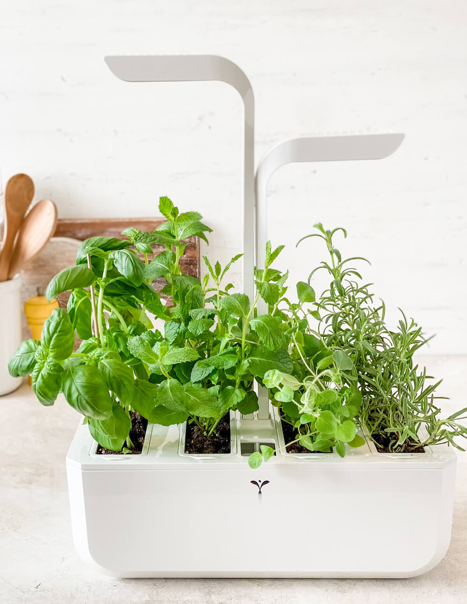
**Between the indoor herb garden planter at x=223, y=397 and the grow light pole at x=310, y=153, what's the distance? Tell me briefly.**
Around 0.204 m, point to point.

**the depth at the indoor herb garden planter at x=223, y=397? Answer in a sentence.**
It's about 0.715 m away.

**Find which of the spot at pixel x=197, y=441 and the spot at pixel x=50, y=480 lies farther from the camera. Answer in a sentence.**
The spot at pixel x=50, y=480 is the farther one.

**Give the depth of the plant pod tray at x=253, y=525 relative to the camera. Tell me briefly.**
0.718 m, roughly.

